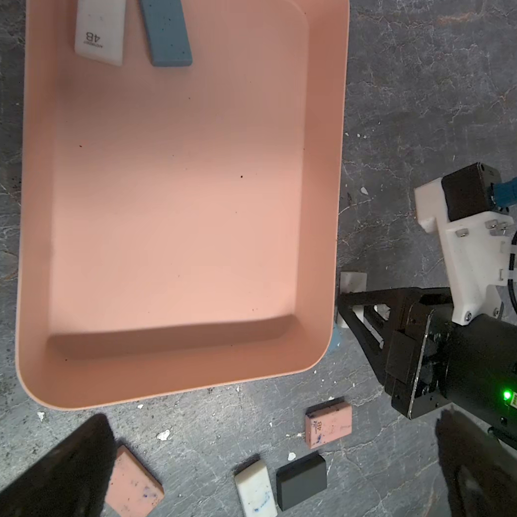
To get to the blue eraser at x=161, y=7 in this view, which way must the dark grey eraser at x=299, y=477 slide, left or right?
Left.
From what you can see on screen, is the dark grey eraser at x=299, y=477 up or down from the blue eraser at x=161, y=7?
Down.
